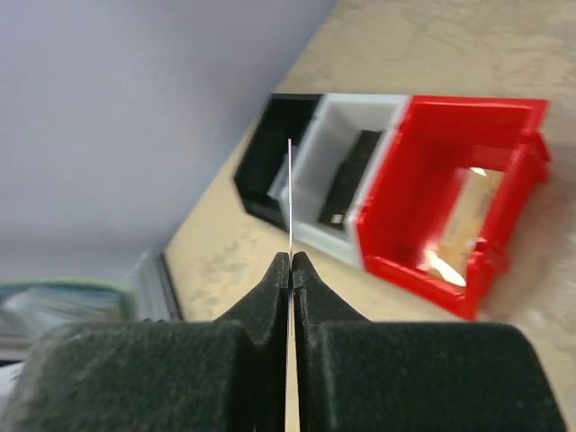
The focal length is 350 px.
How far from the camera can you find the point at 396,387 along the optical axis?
0.030 meters

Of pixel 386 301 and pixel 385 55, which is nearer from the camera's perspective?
pixel 386 301

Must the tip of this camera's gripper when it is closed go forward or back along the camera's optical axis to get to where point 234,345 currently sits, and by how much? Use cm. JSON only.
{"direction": "back", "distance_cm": 11.5}

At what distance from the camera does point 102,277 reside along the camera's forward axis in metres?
0.784

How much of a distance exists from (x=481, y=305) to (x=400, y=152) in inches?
6.34

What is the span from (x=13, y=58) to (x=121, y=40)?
0.491 ft

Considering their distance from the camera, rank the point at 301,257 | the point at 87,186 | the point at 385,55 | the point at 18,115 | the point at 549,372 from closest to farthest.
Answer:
the point at 301,257 < the point at 549,372 < the point at 385,55 < the point at 18,115 < the point at 87,186

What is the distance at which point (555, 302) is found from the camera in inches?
11.16

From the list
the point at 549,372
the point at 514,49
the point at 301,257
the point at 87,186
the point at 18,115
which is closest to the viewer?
the point at 301,257

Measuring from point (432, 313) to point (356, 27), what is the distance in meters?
0.463

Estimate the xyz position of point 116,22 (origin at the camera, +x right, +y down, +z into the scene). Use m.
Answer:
(-0.272, -0.303, 0.534)

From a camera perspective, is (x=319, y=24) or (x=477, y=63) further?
(x=319, y=24)

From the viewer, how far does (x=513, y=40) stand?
38.1 cm

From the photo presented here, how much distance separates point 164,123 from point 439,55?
18.71 inches

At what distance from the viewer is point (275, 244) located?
531mm

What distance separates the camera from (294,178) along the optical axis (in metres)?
0.432

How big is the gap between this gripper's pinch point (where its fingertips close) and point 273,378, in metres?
0.098

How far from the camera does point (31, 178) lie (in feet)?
1.980

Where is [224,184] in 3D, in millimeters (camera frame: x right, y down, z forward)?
(-134, -69, 684)

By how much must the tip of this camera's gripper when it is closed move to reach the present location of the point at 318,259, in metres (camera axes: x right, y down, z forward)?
(0.033, 0.035, 0.318)

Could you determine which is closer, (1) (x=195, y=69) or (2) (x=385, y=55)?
(2) (x=385, y=55)

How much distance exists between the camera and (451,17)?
1.468 feet

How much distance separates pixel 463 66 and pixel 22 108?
636mm

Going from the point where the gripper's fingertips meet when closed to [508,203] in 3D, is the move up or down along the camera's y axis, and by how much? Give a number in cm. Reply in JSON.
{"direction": "up", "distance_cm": 2.9}

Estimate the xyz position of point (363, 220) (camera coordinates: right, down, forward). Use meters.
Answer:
(0.067, 0.000, 0.342)

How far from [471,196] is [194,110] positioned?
513mm

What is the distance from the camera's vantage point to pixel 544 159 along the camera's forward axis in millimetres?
291
